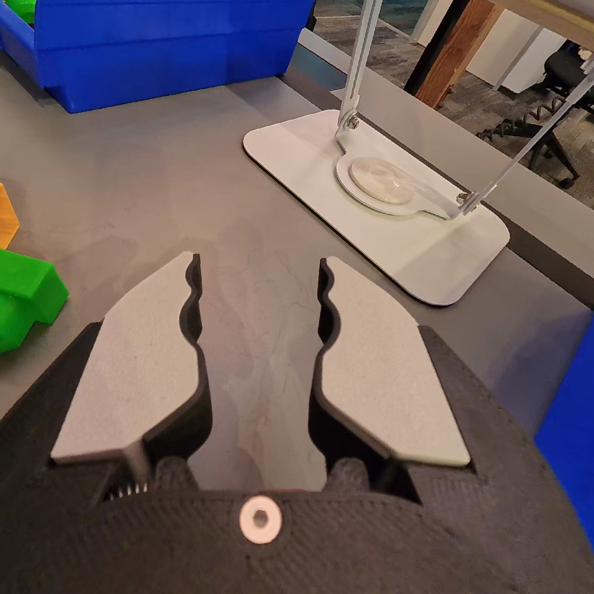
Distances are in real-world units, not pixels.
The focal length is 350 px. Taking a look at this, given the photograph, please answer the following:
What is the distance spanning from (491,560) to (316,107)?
1.369ft

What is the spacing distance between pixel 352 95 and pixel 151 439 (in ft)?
1.100

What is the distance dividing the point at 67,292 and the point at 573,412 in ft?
0.901

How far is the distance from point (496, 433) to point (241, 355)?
13.4 cm

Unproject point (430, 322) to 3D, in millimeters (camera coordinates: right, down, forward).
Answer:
(88, 16, 247)

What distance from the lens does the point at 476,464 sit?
0.067 m

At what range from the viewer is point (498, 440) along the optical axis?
71 mm

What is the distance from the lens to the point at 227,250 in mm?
226

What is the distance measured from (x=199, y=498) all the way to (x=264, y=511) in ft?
0.033

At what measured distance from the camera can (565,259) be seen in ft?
1.147

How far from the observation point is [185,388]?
0.074 m

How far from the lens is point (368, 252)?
0.264 meters

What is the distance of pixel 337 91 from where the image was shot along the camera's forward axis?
1.403ft

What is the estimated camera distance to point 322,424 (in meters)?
0.076

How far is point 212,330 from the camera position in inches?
7.49

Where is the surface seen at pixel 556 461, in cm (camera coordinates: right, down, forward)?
(11.9, 7.6, 18.1)

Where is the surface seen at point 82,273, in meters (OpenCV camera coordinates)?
(-0.122, -0.014, 0.182)
